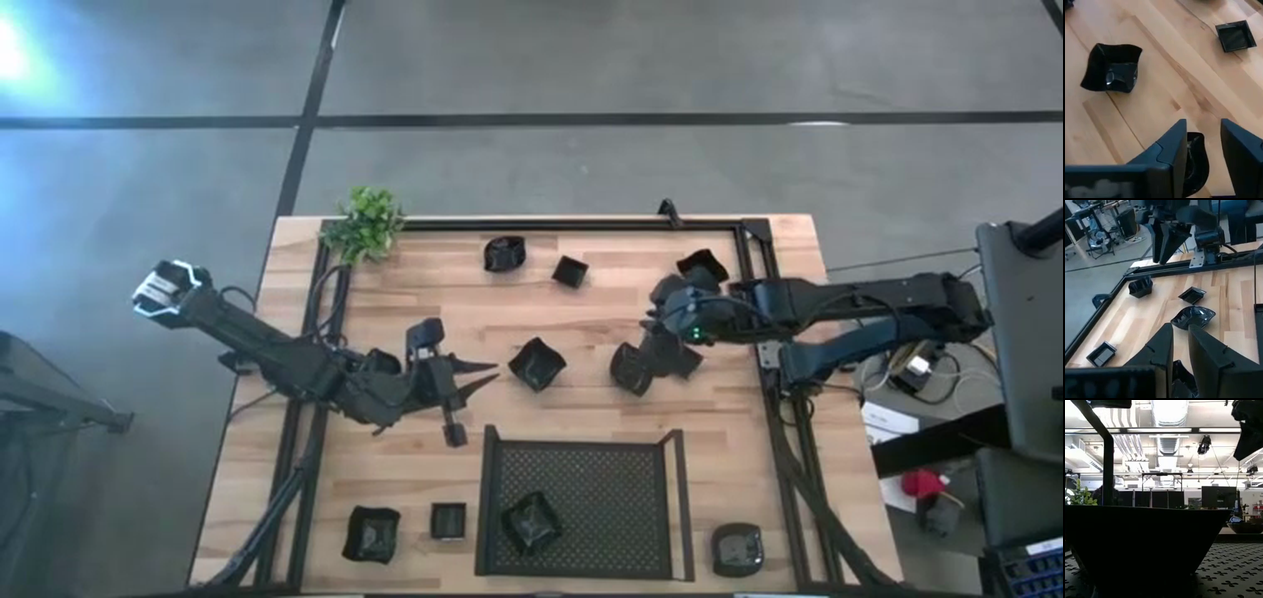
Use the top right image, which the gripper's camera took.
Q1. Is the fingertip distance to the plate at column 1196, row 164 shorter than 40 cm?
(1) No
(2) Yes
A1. (2)

